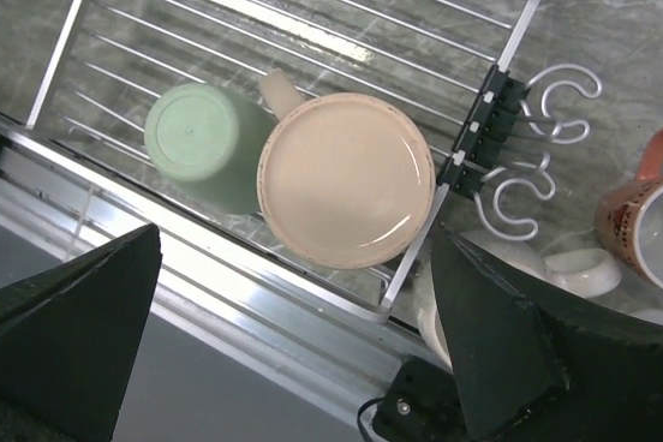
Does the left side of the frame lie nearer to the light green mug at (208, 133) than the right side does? Yes.
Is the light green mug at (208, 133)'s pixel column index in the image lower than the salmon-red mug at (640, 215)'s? Yes.
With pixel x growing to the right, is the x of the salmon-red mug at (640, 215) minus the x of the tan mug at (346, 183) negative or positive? Positive.
